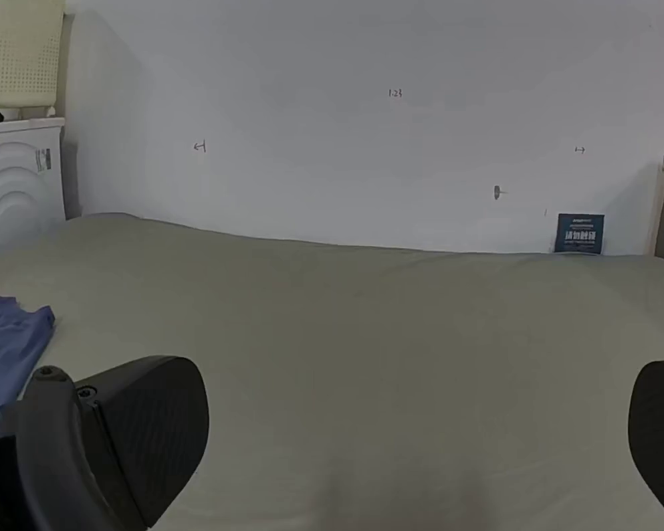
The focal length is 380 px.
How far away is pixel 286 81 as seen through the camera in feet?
3.536

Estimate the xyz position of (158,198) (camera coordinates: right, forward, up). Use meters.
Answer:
(-0.641, 1.307, 0.207)

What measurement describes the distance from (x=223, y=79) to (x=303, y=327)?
0.864 meters

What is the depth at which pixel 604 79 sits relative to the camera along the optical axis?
0.874 metres

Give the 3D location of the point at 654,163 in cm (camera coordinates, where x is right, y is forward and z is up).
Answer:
(108.2, 92.9, 29.7)

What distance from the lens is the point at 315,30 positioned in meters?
1.005

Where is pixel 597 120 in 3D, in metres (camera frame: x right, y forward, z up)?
(0.831, 0.928, 0.432)

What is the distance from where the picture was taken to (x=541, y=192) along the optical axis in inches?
41.25

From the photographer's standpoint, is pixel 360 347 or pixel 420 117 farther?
pixel 420 117

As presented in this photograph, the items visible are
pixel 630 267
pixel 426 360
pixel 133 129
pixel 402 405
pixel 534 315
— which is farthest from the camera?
pixel 133 129

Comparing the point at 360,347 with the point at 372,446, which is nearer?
the point at 372,446

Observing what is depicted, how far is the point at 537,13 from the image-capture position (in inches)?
33.38

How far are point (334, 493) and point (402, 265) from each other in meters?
0.700

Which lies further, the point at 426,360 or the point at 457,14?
the point at 457,14

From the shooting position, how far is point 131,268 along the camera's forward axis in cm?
89.6

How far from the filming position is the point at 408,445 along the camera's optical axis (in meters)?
0.431

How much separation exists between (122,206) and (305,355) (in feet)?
3.684

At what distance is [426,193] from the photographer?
111.7 centimetres

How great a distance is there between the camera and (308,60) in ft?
3.421

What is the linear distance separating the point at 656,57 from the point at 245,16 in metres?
1.412

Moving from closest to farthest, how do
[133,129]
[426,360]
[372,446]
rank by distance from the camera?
[372,446], [426,360], [133,129]

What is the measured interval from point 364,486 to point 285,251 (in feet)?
2.560

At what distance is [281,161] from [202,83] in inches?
15.25
